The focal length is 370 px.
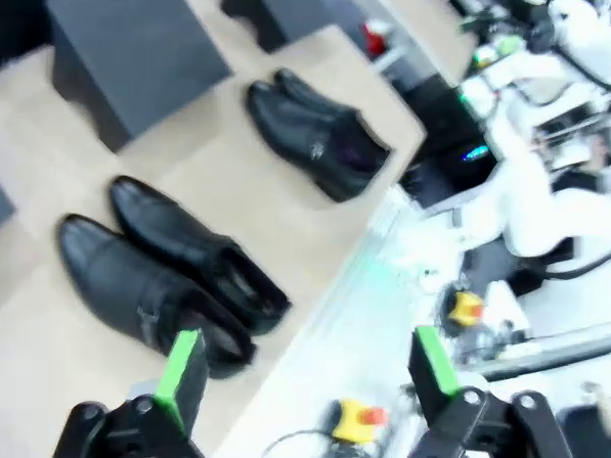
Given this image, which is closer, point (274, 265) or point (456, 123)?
point (274, 265)

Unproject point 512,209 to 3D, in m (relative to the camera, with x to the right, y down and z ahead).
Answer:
(0.455, -0.045, 0.731)

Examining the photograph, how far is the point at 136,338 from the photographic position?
366 mm

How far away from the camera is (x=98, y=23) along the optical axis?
377 mm

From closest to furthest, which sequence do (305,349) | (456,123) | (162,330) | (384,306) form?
1. (162,330)
2. (305,349)
3. (384,306)
4. (456,123)

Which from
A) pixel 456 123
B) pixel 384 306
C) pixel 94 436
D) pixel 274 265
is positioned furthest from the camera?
pixel 456 123

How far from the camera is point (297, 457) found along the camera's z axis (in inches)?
23.48

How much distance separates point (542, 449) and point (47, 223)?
0.481m

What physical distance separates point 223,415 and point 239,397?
0.034 meters

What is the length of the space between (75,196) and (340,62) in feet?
2.224

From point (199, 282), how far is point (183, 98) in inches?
9.95

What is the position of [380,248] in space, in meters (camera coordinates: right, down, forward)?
(0.187, 0.050, 0.916)

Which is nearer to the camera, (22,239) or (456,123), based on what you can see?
(22,239)

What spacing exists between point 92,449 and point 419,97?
211.6 cm

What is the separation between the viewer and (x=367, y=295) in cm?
84.2

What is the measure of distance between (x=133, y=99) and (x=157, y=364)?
0.326 m

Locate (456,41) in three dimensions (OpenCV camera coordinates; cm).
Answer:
(94.8, -118.6, 199.7)

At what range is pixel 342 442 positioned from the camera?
650mm

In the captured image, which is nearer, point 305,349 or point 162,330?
point 162,330

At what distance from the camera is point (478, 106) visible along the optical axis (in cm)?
169.3

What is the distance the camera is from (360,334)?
79.5cm

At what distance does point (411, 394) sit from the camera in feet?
2.710

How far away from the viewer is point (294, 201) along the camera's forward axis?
61.4 centimetres
